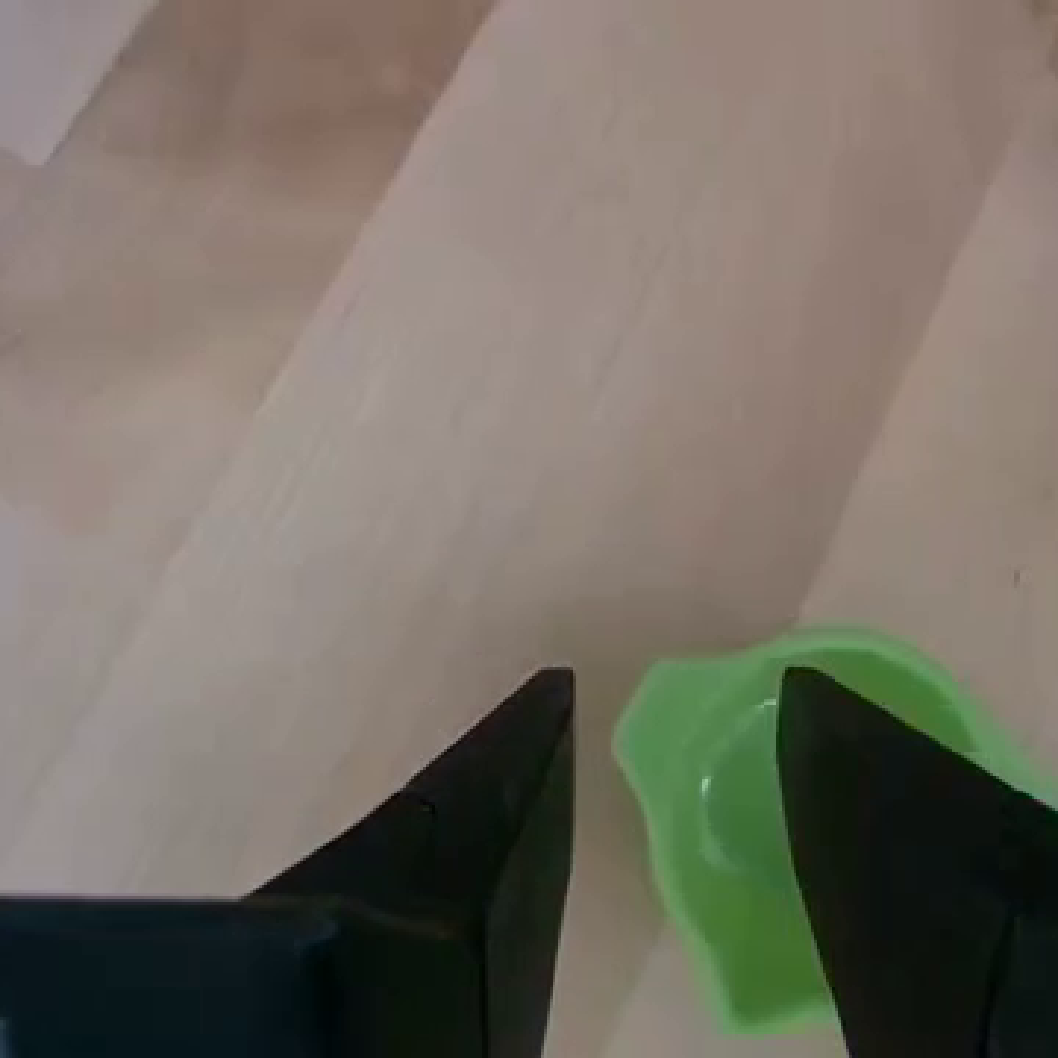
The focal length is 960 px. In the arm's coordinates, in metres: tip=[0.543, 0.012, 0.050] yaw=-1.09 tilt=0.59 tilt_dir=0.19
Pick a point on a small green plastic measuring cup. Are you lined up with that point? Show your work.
Small green plastic measuring cup: pixel (697, 730)
Spot straight below the gripper: (619, 712)
Error right in the picture ≈ 0.011 m
Error up in the picture ≈ -0.002 m
Picture right, in the arm's axes = (cos(yaw), sin(yaw)) = (cos(-1.09), sin(-1.09)) = (0.462, -0.887)
Picture up, in the arm's axes = (-sin(yaw), cos(yaw)) = (0.887, 0.462)
Move = error right × picture right + error up × picture up = 0.011 × (0.462, -0.887) + (-0.002) × (0.887, 0.462) = (0.003, -0.011) m
Target = tip + move = (0.543, 0.012) + (0.003, -0.011) = (0.546, 0.001) m
Length of the move = √(0.003² + (-0.011)²) = 0.011 m
Lined up (within 0.02 m)? 0.011 < 0.02, so yes
